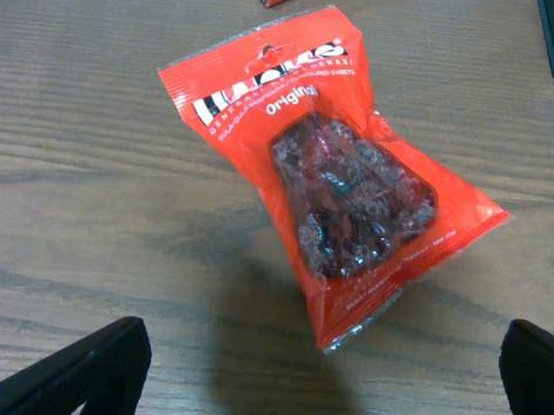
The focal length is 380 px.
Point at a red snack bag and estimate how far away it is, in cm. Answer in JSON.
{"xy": [325, 185], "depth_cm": 18.0}
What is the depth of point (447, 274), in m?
0.203
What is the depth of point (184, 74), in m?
0.196
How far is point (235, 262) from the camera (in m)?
0.202
